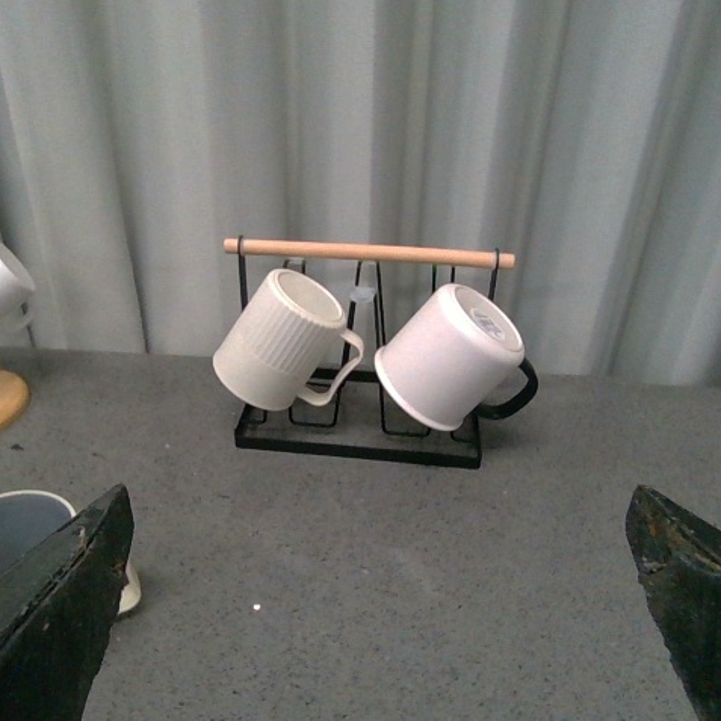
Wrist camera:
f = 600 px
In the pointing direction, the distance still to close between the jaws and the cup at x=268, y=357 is 34.8 cm.
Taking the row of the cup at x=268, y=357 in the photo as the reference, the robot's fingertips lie below it.
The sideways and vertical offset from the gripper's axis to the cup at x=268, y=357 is 5.0 cm left and 16.8 cm down.
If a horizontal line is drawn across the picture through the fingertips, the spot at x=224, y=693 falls below it.
